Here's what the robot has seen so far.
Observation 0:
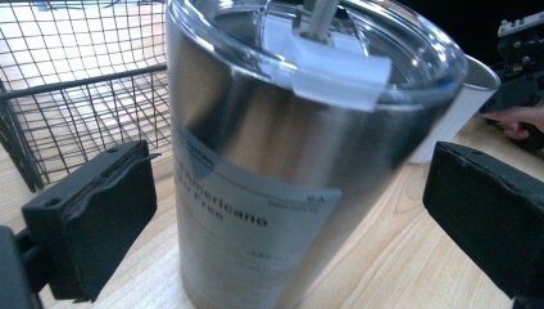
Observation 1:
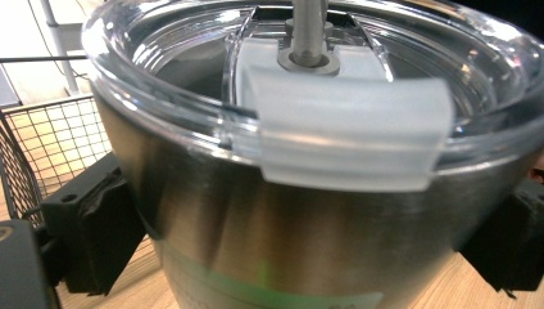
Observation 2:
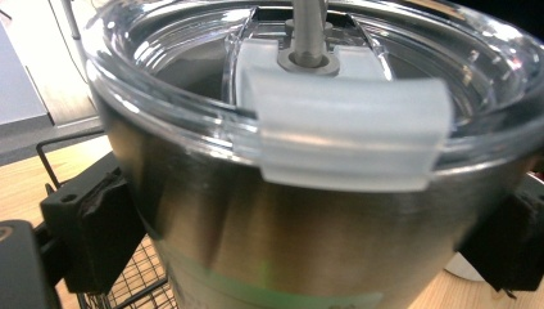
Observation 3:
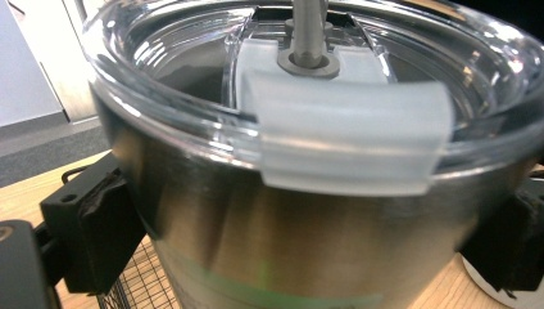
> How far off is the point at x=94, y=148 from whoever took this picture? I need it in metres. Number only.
1.335
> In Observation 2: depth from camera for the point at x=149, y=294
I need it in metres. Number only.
0.251
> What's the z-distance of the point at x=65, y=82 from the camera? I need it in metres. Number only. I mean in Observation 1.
1.721
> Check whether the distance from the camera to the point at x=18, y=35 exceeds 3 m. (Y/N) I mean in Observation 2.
N.
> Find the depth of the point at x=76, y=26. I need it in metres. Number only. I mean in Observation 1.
1.520
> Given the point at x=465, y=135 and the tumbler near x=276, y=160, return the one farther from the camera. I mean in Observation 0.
point at x=465, y=135
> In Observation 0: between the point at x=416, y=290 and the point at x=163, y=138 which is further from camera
point at x=163, y=138
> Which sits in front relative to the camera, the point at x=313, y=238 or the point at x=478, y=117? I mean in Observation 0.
point at x=313, y=238
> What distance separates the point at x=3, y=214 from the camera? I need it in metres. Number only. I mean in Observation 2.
0.311
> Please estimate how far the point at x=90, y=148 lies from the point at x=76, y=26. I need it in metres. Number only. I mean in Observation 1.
1.617
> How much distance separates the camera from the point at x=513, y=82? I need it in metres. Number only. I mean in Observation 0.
0.318
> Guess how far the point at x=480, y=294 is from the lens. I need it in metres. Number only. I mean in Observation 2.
0.276
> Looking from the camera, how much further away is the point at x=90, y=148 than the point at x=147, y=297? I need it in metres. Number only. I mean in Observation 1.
0.128
